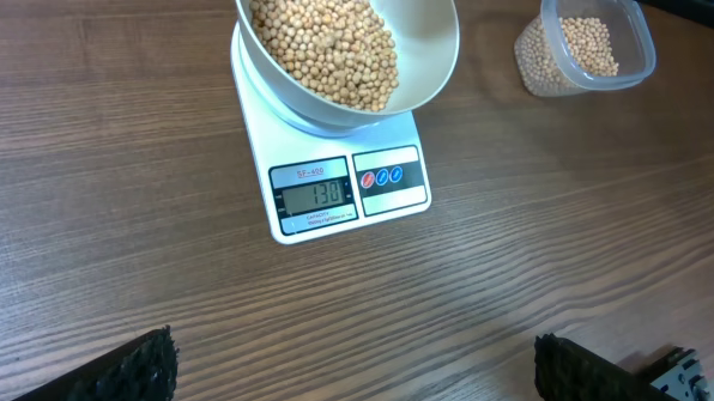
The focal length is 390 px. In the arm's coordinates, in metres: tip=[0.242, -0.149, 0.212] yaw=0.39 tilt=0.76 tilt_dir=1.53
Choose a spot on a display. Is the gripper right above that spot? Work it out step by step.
Display: pixel (314, 196)
Going straight down, the gripper lands at: (256, 317)
Gap right in the picture ≈ 0.037 m
Gap up in the picture ≈ 0.096 m
Picture right, in the arm's axes = (cos(yaw), sin(yaw)) = (cos(0.39), sin(0.39)) = (0.925, 0.380)
Picture up, in the arm's axes = (-sin(yaw), cos(yaw)) = (-0.380, 0.925)
Move = gap right × picture right + gap up × picture up = 0.037 × (0.925, 0.380) + 0.096 × (-0.380, 0.925) = (-0.002, 0.103) m
Goal = tip + move = (0.242, -0.149) + (-0.002, 0.103) = (0.240, -0.046) m
Distance to move = √((-0.002)² + 0.103²) = 0.103 m
Lined up (within 0.02 m)? 0.103 ≥ 0.02, so no
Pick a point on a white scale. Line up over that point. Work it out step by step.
White scale: pixel (344, 178)
Going straight down, the gripper lands at: (256, 317)
Gap right in the picture ≈ 0.062 m
Gap up in the picture ≈ 0.114 m
Picture right, in the arm's axes = (cos(yaw), sin(yaw)) = (cos(0.39), sin(0.39)) = (0.925, 0.380)
Picture up, in the arm's axes = (-sin(yaw), cos(yaw)) = (-0.380, 0.925)
Move = gap right × picture right + gap up × picture up = 0.062 × (0.925, 0.380) + 0.114 × (-0.380, 0.925) = (0.014, 0.129) m
Goal = tip + move = (0.242, -0.149) + (0.014, 0.129) = (0.256, -0.020) m
Distance to move = √(0.014² + 0.129²) = 0.130 m
Lined up already (within 0.02 m)? 0.130 ≥ 0.02, so no
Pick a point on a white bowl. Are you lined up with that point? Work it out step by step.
White bowl: pixel (421, 19)
Going straight down, the gripper lands at: (256, 317)
Gap right in the picture ≈ 0.107 m
Gap up in the picture ≈ 0.242 m
Picture right, in the arm's axes = (cos(yaw), sin(yaw)) = (cos(0.39), sin(0.39)) = (0.925, 0.380)
Picture up, in the arm's axes = (-sin(yaw), cos(yaw)) = (-0.380, 0.925)
Move = gap right × picture right + gap up × picture up = 0.107 × (0.925, 0.380) + 0.242 × (-0.380, 0.925) = (0.007, 0.265) m
Goal = tip + move = (0.242, -0.149) + (0.007, 0.265) = (0.249, 0.116) m
Distance to move = √(0.007² + 0.265²) = 0.265 m
Lined up (within 0.02 m)? 0.265 ≥ 0.02, so no
